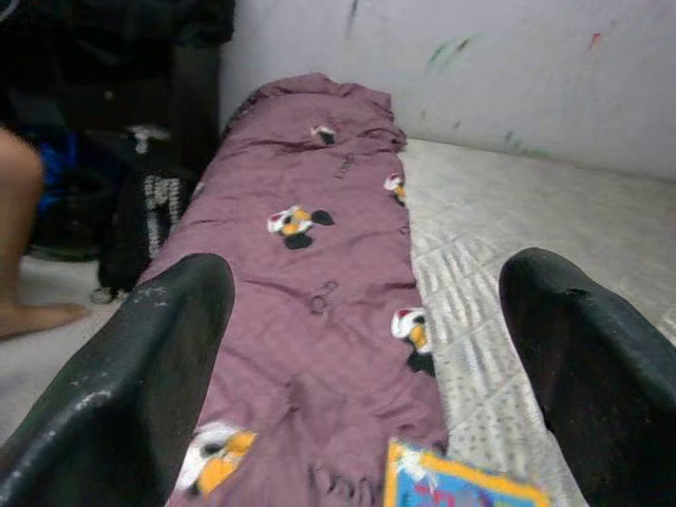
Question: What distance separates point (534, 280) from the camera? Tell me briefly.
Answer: 8.8 cm from the camera.

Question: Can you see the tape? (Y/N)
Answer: N

